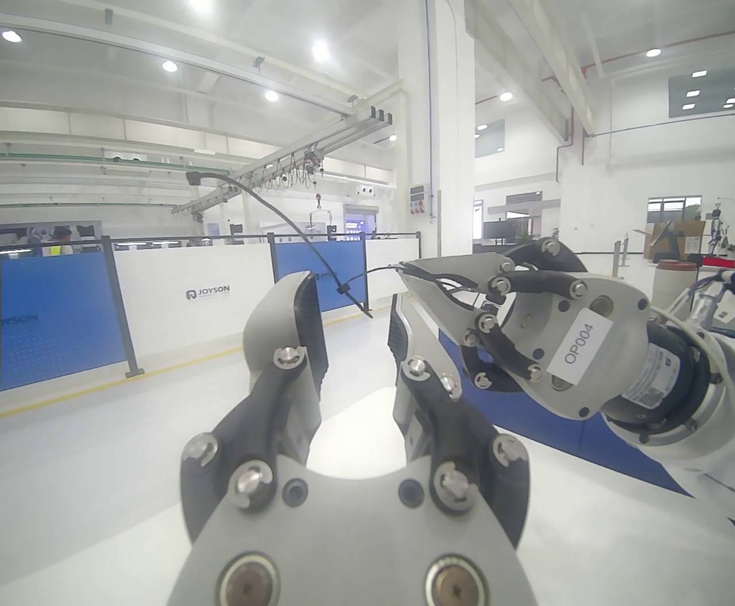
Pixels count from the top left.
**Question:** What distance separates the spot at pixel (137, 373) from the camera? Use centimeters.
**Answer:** The depth is 239.4 cm.

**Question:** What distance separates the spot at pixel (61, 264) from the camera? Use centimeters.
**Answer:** The depth is 194.2 cm.

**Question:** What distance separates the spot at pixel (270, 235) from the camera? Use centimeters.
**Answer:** The depth is 306.8 cm.

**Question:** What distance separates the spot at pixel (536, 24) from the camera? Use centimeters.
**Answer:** The depth is 389.5 cm.

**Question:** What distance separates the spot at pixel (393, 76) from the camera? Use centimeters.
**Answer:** The depth is 458.9 cm.

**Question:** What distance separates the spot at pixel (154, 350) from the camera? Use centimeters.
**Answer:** The depth is 250.4 cm.

